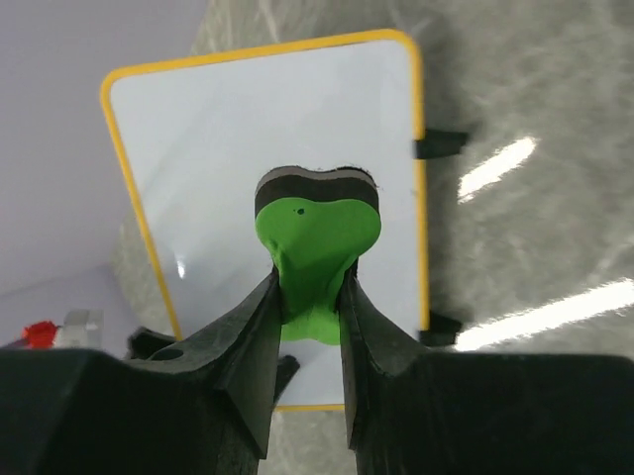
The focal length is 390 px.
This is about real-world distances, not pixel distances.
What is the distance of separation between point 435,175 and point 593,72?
0.112 metres

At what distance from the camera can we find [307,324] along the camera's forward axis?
0.144 m

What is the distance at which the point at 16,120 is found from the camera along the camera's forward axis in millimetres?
407

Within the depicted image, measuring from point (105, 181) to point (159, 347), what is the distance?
37.4 centimetres

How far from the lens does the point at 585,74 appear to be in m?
0.213

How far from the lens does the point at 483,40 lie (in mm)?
241

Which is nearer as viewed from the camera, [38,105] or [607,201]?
[607,201]

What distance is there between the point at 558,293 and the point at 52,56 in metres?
0.475

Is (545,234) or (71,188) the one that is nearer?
(545,234)

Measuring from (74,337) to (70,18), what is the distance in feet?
0.914

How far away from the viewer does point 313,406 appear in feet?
1.135

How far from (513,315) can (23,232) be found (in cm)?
70.2

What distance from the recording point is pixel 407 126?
257 mm

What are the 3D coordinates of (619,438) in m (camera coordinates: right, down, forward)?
(0.023, 0.016, 0.030)

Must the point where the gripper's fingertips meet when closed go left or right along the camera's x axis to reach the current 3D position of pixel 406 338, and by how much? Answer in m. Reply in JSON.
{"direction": "right", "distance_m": 0.023}

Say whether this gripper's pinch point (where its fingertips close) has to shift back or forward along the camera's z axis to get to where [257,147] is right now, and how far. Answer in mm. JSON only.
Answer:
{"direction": "forward", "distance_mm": 118}

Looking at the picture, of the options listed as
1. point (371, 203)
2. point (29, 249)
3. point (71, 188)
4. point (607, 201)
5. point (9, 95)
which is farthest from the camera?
point (29, 249)

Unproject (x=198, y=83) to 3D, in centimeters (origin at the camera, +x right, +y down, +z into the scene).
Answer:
(-8.2, -9.9, 25.2)

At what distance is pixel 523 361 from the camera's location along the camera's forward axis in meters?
0.034

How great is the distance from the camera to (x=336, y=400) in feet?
1.122

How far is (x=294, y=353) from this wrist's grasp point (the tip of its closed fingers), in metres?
0.194

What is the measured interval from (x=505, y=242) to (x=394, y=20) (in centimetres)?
17.6

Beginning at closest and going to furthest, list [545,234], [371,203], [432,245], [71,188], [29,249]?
[371,203] < [545,234] < [432,245] < [71,188] < [29,249]

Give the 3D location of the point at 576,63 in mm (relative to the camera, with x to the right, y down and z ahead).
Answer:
(140, -96, 214)

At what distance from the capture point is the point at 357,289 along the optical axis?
0.123 metres

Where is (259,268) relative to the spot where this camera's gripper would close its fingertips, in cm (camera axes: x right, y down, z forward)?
(-4.4, 0.7, 14.5)

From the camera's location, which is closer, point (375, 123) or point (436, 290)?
point (375, 123)
